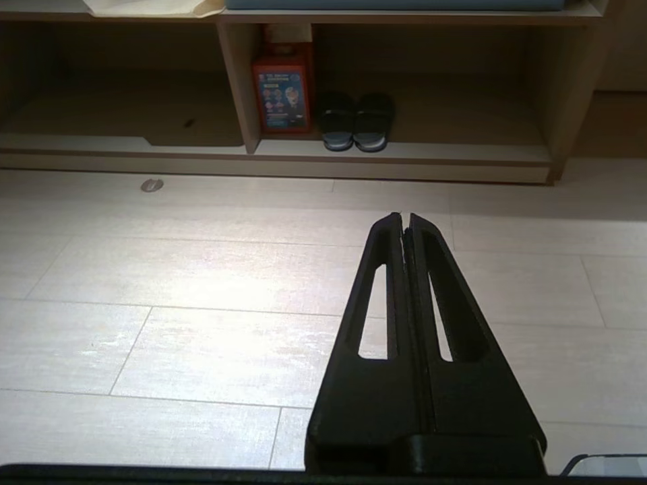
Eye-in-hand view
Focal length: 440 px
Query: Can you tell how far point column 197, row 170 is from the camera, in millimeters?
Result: roughly 1250 millimeters
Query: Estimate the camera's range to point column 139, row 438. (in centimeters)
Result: roughly 75.4 centimeters
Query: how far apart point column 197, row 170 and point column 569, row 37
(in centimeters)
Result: roughly 100.4 centimeters
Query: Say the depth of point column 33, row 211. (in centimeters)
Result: roughly 119.9 centimeters
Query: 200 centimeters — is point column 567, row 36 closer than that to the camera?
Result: yes
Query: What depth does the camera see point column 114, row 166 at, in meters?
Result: roughly 1.283 meters
